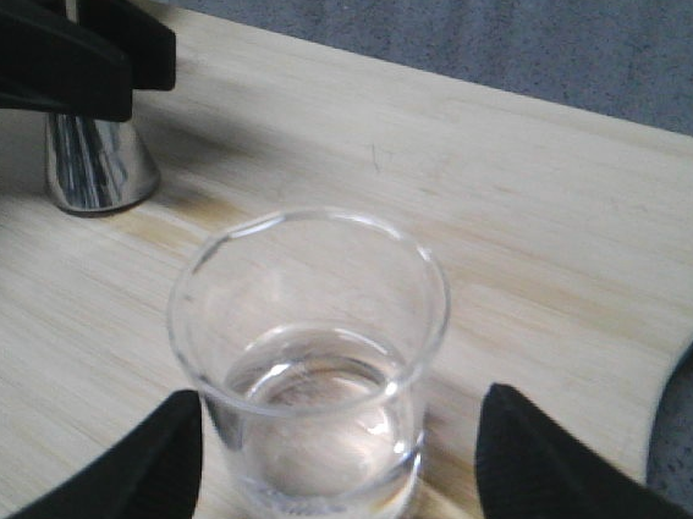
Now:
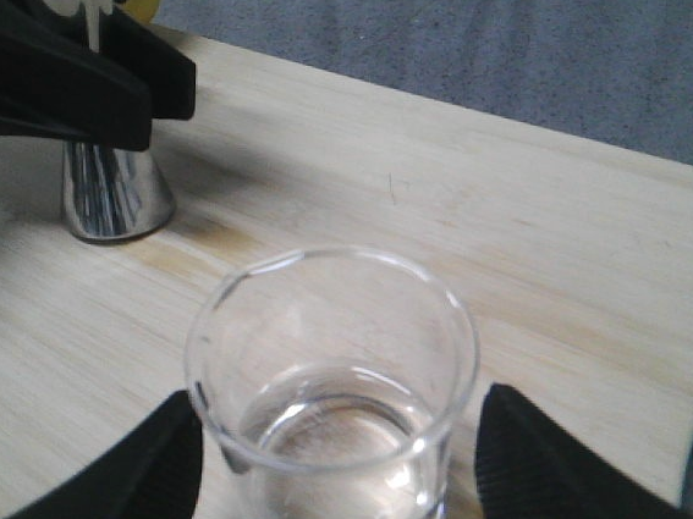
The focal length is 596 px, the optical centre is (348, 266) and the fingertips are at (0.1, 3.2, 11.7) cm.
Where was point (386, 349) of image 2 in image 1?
[368, 312]
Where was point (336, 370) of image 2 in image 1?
[318, 331]
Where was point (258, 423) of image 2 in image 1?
[243, 381]
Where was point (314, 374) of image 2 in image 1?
[296, 335]
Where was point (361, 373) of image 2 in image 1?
[341, 333]
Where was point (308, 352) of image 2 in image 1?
[290, 314]
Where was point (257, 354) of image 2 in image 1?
[239, 317]
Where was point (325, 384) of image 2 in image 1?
[309, 344]
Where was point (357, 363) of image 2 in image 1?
[337, 324]
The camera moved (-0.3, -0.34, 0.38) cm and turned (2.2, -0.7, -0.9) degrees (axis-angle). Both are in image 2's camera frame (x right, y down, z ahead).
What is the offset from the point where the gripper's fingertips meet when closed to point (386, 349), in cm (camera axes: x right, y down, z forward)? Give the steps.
Same point in image 1: (368, 312)
Lens distortion: small
Without the rotation = (368, 312) rotated by (-2.2, 0.7, 0.9) degrees = (374, 335)
Shift in y = 335 - 349 = -14 px
Pixels from centre = 335 - 266 = 69 px
Depth = (focal length · move down - pixels from centre · move ahead) / shift = (596 · (-0.34) - 69 · 0.38) / (-14) = (-202.64 - 26.22) / (-14) = -228.86 / (-14) = 16.3 cm
Right of the camera = (x - centre x) · depth / focal length = (386 - 348) · 16.3 / 596 = 1.0 cm
Down from the camera = (y - centre y) · depth / focal length = (349 - 266) · 16.3 / 596 = 2.3 cm
Offset = (right, down, depth) - fingertips = (1.0, 2.3, 16.3) - (0.1, 3.2, 11.7) = (0.9, -0.9, 4.6) cm
Between the fingers? no
